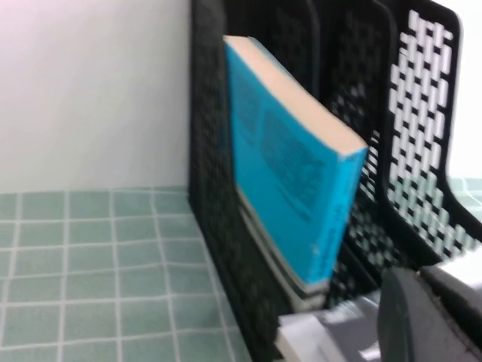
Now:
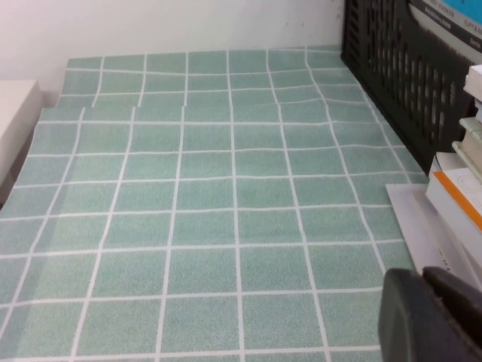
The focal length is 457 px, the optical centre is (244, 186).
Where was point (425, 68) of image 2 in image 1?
[252, 271]
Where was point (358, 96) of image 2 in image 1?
[199, 255]
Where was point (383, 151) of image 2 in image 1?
[218, 337]
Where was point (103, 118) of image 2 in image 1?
out of view
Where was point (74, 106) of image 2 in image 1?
out of view
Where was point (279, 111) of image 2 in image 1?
[117, 283]
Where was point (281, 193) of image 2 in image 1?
out of view
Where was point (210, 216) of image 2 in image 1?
out of view
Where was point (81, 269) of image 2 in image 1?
out of view
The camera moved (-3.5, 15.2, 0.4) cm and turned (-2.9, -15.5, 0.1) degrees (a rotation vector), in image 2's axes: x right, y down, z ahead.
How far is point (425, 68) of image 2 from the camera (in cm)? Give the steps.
Same point in image 1: (252, 271)
Lens distortion: small
Corrected for the turn = (252, 271) rotated by (2.9, 15.5, -0.1) degrees = (379, 250)
Disparity in y = 250 - 68 = 182 px
Pixels from centre = 250 - 186 = 64 px
Depth = (focal length * move down - pixels from centre * move ahead) / disparity = (457 * 15.2 - 64 * 0.4) / 182 = (6946.4 - 25.6) / 182 = 6920.8 / 182 = 38.0 cm
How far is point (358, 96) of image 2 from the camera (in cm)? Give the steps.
Same point in image 1: (199, 255)
Lens distortion: small
Corrected for the turn = (199, 255) rotated by (2.9, 15.5, -0.1) degrees = (324, 232)
Disparity in y = 232 - 96 = 136 px
Pixels from centre = 232 - 186 = 46 px
Depth = (focal length * move down - pixels from centre * move ahead) / disparity = (457 * 15.2 - 46 * 0.4) / 136 = (6946.4 - 18.4) / 136 = 6928 / 136 = 50.9 cm
